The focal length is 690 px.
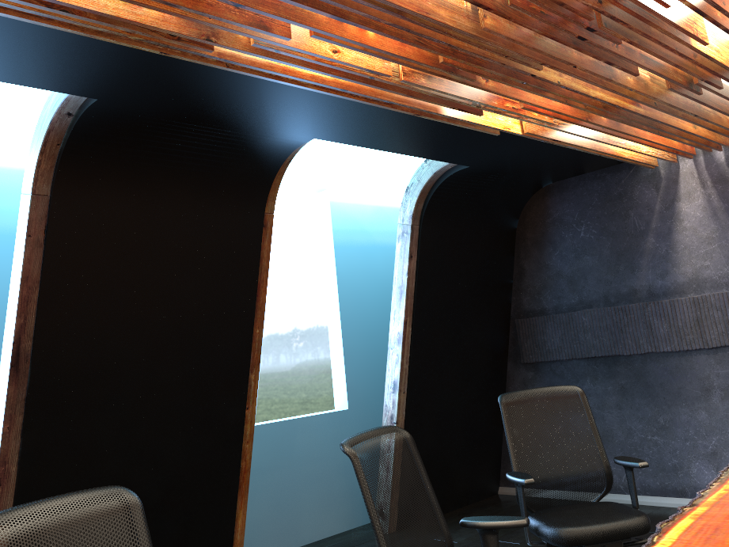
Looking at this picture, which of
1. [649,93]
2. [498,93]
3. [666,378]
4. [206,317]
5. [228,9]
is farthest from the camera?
[666,378]

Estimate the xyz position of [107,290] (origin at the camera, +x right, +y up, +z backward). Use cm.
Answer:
(-162, -10, -447)

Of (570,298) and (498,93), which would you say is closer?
(498,93)

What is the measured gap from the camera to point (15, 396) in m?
4.22

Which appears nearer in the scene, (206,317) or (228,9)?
(228,9)

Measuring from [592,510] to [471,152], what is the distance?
9.01ft

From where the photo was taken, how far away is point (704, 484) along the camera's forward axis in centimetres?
618

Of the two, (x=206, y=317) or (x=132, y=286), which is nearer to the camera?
(x=132, y=286)

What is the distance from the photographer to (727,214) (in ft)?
19.5

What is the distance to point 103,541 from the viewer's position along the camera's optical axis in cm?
216

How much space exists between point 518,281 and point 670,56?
159 inches

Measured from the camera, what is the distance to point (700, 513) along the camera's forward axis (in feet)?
9.20

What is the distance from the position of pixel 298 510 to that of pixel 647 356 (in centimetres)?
343

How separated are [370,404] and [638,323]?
8.95 ft

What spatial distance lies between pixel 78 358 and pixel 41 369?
0.22m

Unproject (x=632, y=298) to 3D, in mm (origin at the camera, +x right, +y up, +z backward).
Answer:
(2507, -230, -6582)

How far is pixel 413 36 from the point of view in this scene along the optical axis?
313cm

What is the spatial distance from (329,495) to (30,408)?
3.26m

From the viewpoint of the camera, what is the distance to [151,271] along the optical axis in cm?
466

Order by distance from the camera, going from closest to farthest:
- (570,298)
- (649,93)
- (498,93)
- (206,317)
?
1. (498,93)
2. (649,93)
3. (206,317)
4. (570,298)

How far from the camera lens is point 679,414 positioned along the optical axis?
6.31 meters

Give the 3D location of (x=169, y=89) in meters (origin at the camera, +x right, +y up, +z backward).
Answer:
(-1.06, 1.00, -3.70)

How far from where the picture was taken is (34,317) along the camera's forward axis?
4.22 meters
